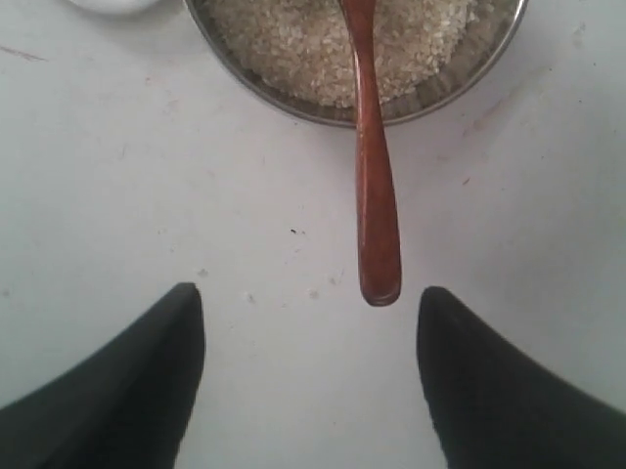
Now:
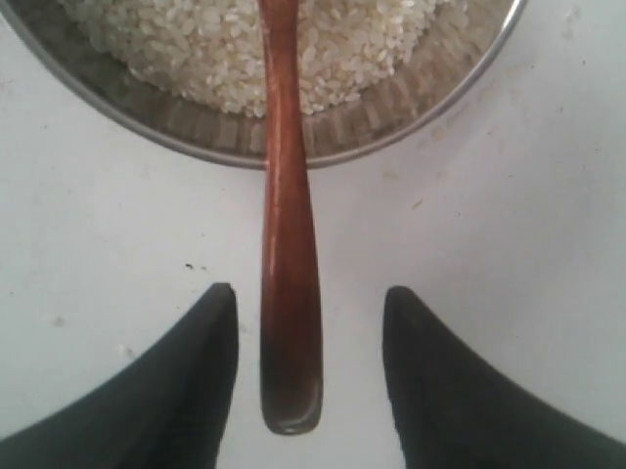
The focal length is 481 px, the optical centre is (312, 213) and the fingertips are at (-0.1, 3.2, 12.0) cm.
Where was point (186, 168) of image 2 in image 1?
[294, 152]
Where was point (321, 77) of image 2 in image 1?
[387, 77]
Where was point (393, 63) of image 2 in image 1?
[438, 64]
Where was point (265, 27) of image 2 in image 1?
[351, 41]
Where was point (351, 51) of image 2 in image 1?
[407, 58]
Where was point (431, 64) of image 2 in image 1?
[465, 63]
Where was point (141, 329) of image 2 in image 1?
[259, 281]
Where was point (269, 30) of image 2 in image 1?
[355, 41]
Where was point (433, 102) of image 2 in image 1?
[466, 81]
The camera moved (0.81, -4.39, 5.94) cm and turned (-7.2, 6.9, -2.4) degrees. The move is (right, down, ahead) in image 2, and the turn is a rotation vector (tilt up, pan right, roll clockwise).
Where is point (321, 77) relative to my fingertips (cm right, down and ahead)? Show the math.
In image 1: (387, 77)
Lens distortion: small
With the camera's turn undone = (387, 77) rotated by (7.2, -6.9, 2.4) degrees = (338, 13)
Disparity in y = 13 − 77 = -64 px
Pixels from centre = 13 − 213 = -200 px
Depth = (focal length × move down − pixels from centre × move ahead) / disparity = (481 × (-4.39) − (-200) × 5.94) / (-64) = (-2111.59 − (-1188)) / (-64) = -923.59 / (-64) = 14.4 cm
Right of the camera = (x − centre x) × depth / focal length = (321 − 312) × 14.4 / 481 = 0.3 cm
Down from the camera = (y − centre y) × depth / focal length = (77 − 213) × 14.4 / 481 = -4.1 cm
From the fingertips = (right, down, depth) − fingertips = (0.3, -4.1, 14.4) − (-0.1, 3.2, 12.0) = (0.4, -7.3, 2.4) cm
If I closed now, would that point be between the fingertips? no
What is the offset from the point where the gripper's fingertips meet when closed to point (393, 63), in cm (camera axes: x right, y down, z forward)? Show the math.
In image 1: (438, 64)
Lens distortion: small
With the camera's turn undone = (438, 64) rotated by (7.2, -6.9, 2.4) degrees = (390, 4)
Disparity in y = 4 − 63 = -59 px
Pixels from centre = 4 − 213 = -209 px
Depth = (focal length × move down − pixels from centre × move ahead) / disparity = (481 × (-4.39) − (-209) × 5.94) / (-59) = (-2111.59 − (-1241.46)) / (-59) = -870.13 / (-59) = 14.7 cm
Right of the camera = (x − centre x) × depth / focal length = (393 − 312) × 14.7 / 481 = 2.5 cm
Down from the camera = (y − centre y) × depth / focal length = (63 − 213) × 14.7 / 481 = -4.6 cm
From the fingertips = (right, down, depth) − fingertips = (2.5, -4.6, 14.7) − (-0.1, 3.2, 12.0) = (2.6, -7.8, 2.7) cm
If I closed now, would that point be between the fingertips? no
